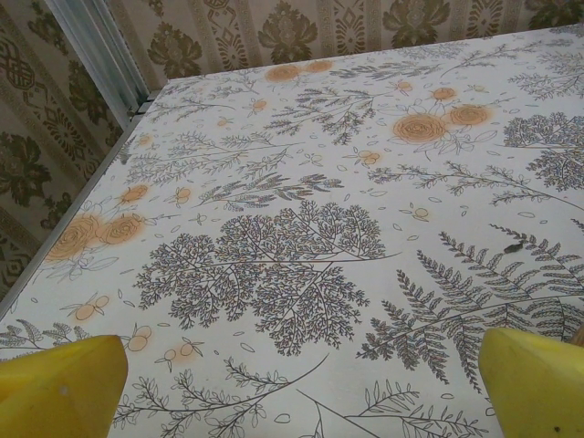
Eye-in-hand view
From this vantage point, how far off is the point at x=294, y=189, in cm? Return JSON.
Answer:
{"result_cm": 25.9}
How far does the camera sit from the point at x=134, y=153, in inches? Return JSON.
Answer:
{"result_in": 13.1}
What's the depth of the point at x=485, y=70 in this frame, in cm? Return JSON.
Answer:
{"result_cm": 32.5}
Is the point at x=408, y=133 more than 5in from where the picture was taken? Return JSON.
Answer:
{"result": true}
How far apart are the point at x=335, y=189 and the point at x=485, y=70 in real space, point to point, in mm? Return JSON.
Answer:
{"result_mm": 202}
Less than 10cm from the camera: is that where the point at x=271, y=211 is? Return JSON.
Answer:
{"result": false}
